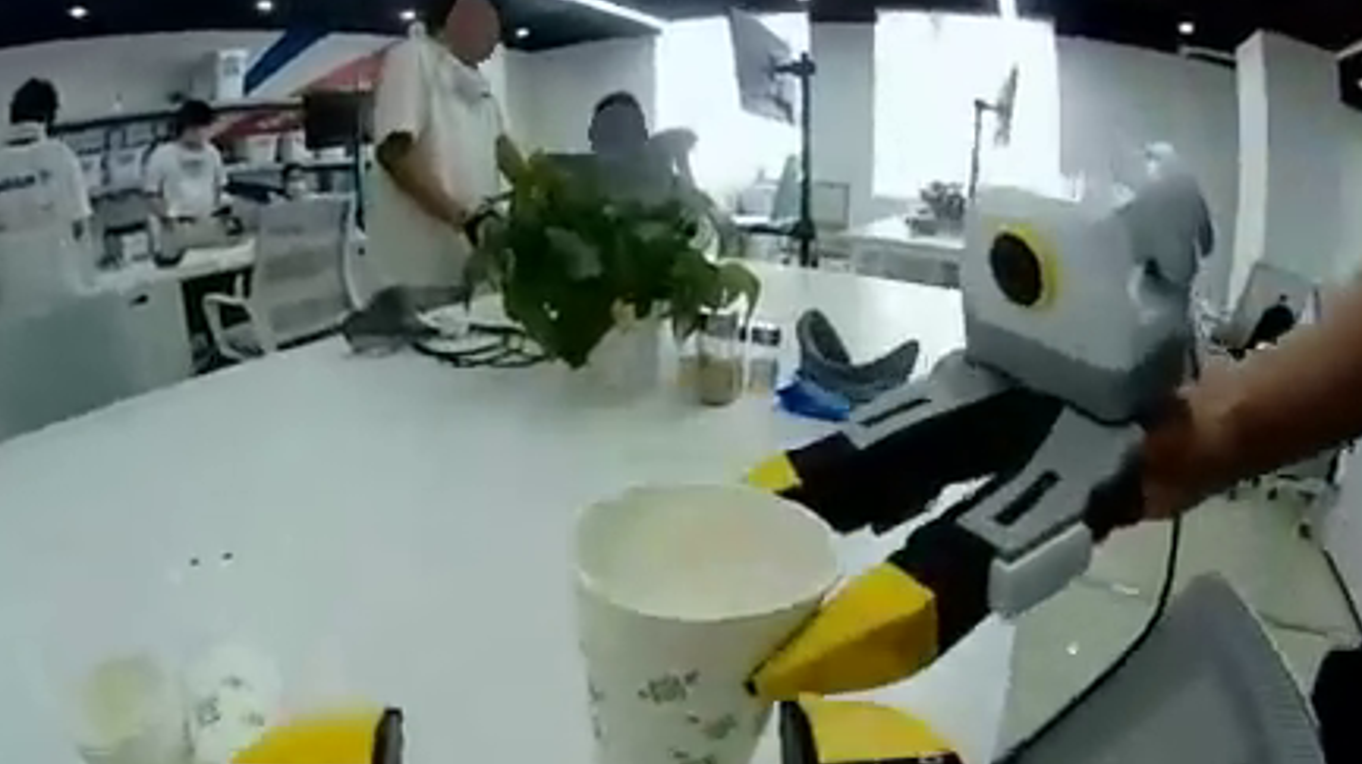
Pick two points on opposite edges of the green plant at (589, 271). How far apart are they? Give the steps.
Real span ≈ 32.9 cm
Opposite edges: (478, 234), (710, 313)
Span in pixels = √((710 - 478)² + (313 - 234)²) = 245 px
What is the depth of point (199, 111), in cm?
341.4
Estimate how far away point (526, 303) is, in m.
0.892
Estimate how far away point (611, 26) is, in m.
5.697
